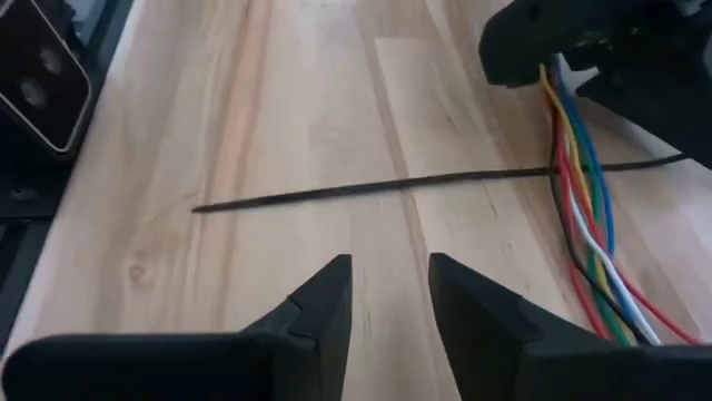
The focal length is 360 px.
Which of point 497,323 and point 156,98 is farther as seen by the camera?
point 156,98

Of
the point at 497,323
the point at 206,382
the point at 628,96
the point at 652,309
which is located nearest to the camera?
the point at 206,382

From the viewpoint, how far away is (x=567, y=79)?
21.2 centimetres

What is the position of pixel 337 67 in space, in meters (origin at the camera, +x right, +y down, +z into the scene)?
(-0.011, -0.075, 0.201)

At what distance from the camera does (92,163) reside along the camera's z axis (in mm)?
148

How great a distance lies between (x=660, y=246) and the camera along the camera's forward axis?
0.526 feet

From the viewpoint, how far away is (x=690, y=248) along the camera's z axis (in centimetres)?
16.2

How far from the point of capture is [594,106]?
209mm

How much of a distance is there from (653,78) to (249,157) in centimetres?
19.4

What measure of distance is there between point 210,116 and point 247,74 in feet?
0.114

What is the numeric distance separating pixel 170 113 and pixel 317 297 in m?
0.138

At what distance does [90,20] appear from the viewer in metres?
0.198

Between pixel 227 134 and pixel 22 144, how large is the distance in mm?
71

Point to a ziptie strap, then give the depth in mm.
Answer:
(368,187), 159 mm

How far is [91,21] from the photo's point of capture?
0.197m

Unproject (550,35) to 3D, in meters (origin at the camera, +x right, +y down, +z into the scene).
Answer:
(0.072, -0.063, 0.135)

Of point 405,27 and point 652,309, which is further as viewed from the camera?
point 405,27

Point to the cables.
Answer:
[579, 223]

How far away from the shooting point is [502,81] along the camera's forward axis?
15.7cm
